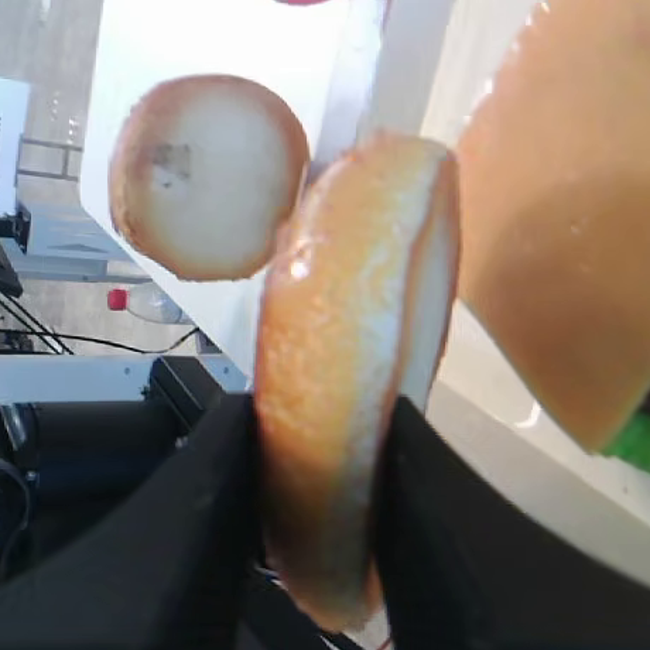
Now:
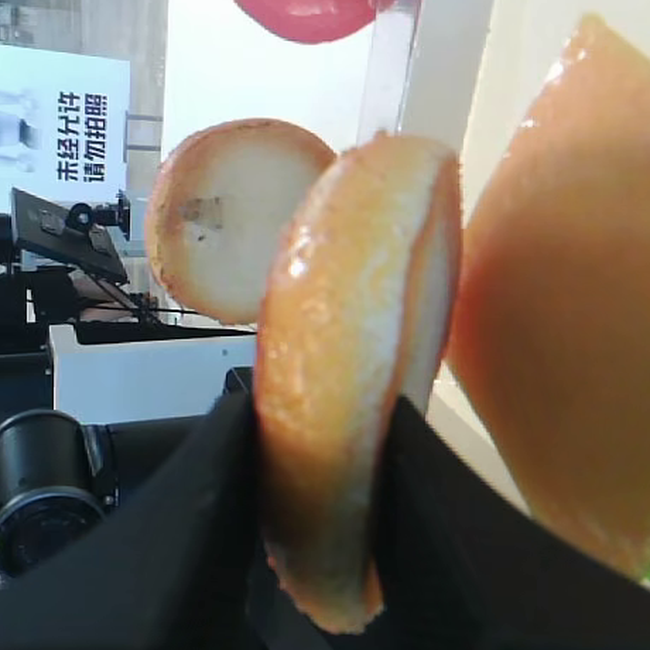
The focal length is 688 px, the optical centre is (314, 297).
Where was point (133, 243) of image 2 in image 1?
[30, 258]
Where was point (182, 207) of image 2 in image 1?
[152, 150]
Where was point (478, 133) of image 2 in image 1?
[443, 94]
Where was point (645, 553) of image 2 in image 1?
[630, 387]
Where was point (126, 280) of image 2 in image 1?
[21, 293]
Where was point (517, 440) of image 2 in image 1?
[507, 317]
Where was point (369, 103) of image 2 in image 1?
[343, 64]
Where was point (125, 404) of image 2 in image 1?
hidden
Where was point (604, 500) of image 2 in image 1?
[591, 350]
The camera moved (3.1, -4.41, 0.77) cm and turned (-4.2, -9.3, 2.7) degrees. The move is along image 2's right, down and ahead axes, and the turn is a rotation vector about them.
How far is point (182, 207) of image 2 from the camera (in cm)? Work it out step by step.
Match in image 1: (152, 150)
Lens distortion: small
Without the rotation = (152, 150) rotated by (4.2, 9.3, -2.7) degrees = (257, 106)
Parallax in y = 106 − 207 = -101 px
Pixels from centre = 106 − 297 = -191 px
Depth = (focal length × move down − pixels from centre × move ahead) / parallax = (688 × (-4.41) − (-191) × 0.77) / (-101) = (-3034.08 − (-147.07)) / (-101) = -2887.01 / (-101) = 28.6 cm
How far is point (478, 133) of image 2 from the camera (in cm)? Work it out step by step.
Match in image 1: (443, 94)
Lens distortion: small
Without the rotation = (443, 94) rotated by (4.2, 9.3, -2.7) degrees = (556, 18)
Parallax in y = 18 − 133 = -115 px
Pixels from centre = 18 − 297 = -279 px
Depth = (focal length × move down − pixels from centre × move ahead) / parallax = (688 × (-4.41) − (-279) × 0.77) / (-115) = (-3034.08 − (-214.83)) / (-115) = -2819.25 / (-115) = 24.5 cm
